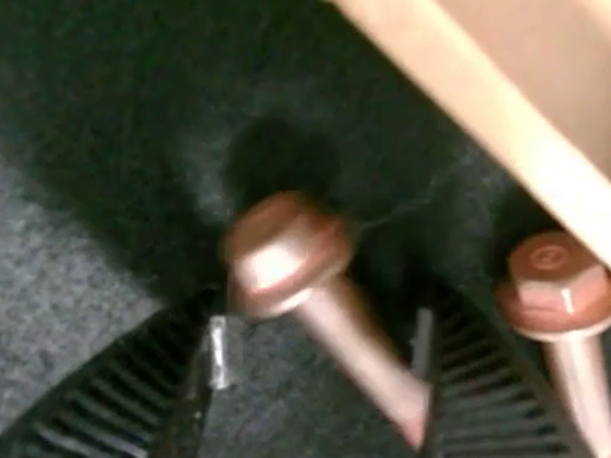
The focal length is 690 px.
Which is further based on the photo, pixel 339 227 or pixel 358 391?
pixel 358 391

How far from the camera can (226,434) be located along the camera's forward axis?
0.128 m

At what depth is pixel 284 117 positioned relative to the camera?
0.106m

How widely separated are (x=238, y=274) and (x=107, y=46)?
3.8 centimetres

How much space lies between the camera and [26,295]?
11.2 centimetres

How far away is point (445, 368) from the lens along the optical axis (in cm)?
10.2

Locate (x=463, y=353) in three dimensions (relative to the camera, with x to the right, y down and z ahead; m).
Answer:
(0.024, 0.019, 0.104)

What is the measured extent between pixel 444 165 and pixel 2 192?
69 millimetres

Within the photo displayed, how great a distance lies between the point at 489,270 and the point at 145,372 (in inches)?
2.40

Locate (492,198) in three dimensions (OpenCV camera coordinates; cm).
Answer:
(3.1, -0.5, 11.5)

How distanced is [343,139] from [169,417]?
0.049 m

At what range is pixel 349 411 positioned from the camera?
13.0 cm

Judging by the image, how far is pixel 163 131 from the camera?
104 millimetres

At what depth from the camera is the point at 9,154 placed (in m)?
0.103

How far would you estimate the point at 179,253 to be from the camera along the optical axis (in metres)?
0.113

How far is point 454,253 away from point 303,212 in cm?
3.2

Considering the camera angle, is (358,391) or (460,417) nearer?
(460,417)

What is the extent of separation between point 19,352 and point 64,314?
0.011 m

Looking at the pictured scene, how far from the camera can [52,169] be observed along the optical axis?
0.343 feet

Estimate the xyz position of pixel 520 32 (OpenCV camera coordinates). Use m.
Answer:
(0.032, -0.030, 0.104)

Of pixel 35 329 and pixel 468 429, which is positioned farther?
pixel 35 329
